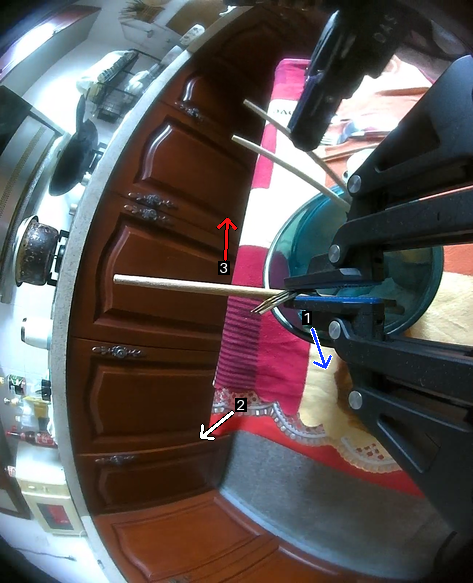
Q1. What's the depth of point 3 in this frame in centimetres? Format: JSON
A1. {"estimate_cm": 77.6}

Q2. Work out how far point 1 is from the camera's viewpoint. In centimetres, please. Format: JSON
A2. {"estimate_cm": 24.6}

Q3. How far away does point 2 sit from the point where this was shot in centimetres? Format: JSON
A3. {"estimate_cm": 77.1}

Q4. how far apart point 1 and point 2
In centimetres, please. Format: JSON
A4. {"estimate_cm": 76.4}

